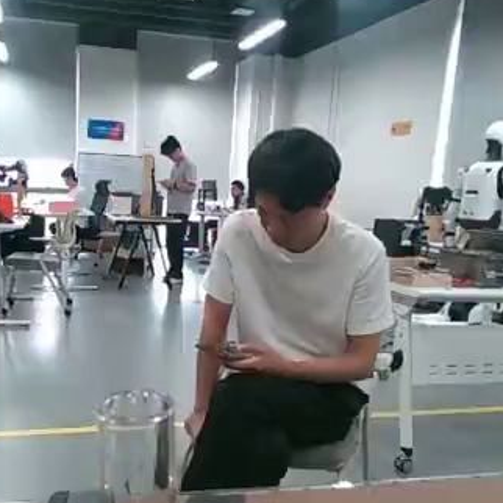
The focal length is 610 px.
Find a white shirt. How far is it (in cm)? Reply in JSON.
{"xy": [299, 303], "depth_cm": 146.6}
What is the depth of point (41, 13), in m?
6.20
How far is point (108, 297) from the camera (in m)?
5.51
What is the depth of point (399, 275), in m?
2.39
